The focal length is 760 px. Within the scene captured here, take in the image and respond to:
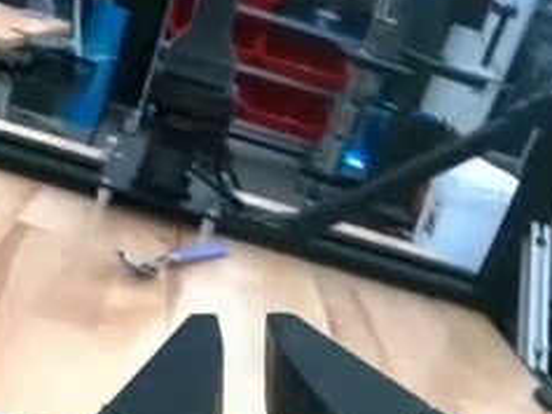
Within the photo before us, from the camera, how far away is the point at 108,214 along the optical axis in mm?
724

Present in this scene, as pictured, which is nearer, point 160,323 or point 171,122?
point 160,323

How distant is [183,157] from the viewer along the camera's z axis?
0.755 metres

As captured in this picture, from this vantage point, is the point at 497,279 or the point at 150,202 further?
the point at 497,279

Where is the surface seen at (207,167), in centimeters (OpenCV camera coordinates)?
(-7.3, -4.0, 77.5)

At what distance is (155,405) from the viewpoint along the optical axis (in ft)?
0.243

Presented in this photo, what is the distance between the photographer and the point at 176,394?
78 mm

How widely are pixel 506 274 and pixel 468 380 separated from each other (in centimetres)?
20.5

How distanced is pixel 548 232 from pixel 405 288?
0.496 feet

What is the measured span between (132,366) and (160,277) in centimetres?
15.6

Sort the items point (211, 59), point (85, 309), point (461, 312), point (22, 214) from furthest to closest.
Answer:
point (461, 312) → point (211, 59) → point (22, 214) → point (85, 309)

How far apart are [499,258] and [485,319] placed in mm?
65

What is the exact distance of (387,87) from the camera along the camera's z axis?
3.918 metres

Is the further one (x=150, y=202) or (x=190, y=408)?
(x=150, y=202)

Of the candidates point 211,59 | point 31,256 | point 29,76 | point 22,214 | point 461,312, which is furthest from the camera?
point 29,76

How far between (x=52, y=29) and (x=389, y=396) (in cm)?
248.2

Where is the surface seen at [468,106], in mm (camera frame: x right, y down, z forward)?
(922, -488, 3854)

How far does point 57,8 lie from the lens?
120.30 inches

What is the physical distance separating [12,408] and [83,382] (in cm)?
5.5

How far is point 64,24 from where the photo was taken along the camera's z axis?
2.504m

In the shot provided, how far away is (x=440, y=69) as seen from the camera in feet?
12.478

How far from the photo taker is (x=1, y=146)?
765 millimetres

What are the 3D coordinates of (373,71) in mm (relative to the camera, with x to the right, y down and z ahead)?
(502, -725, 4181)
